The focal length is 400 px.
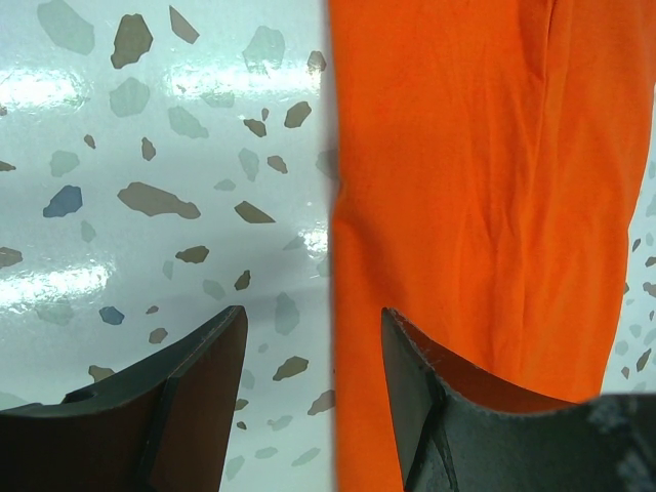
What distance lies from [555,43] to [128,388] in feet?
0.755

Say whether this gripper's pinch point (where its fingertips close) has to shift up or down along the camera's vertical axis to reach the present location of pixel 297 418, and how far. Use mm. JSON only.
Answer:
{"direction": "down", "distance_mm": 66}

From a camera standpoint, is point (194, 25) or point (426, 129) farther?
point (426, 129)

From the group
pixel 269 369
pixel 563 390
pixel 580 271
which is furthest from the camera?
pixel 563 390

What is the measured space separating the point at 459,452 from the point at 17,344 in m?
0.173

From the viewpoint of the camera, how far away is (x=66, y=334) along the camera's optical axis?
6.36 inches

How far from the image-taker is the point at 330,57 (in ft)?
0.568

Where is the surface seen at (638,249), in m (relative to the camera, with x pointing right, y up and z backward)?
(0.215, 0.000, -0.280)

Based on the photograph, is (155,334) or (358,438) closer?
(155,334)

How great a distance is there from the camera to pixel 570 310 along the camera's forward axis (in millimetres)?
253

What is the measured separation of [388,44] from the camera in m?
0.174

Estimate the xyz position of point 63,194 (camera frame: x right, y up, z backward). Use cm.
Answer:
(-10.3, 2.1, -15.0)

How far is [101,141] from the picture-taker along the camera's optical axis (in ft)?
0.493

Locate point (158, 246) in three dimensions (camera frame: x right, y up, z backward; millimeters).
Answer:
(-74, 1, -166)

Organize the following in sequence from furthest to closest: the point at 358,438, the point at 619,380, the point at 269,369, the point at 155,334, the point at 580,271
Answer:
the point at 619,380 → the point at 580,271 → the point at 358,438 → the point at 269,369 → the point at 155,334

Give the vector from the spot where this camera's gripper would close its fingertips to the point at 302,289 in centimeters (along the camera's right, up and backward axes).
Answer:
(-0.7, 0.5, -4.6)

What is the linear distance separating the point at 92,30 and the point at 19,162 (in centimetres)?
5.4

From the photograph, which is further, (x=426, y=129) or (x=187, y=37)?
(x=426, y=129)

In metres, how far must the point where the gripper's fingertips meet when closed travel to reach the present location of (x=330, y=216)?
0.059

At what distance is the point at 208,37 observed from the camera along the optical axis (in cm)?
15.5

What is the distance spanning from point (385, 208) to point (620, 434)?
160 millimetres

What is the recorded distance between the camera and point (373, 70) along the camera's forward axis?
174 millimetres

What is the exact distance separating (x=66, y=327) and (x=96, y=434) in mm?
133

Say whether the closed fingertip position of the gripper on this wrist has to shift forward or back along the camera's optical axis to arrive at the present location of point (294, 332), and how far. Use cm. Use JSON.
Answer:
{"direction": "forward", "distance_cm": 5.0}

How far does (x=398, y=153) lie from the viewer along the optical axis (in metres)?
0.186

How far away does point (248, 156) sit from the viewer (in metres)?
0.171

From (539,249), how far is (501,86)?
0.307ft
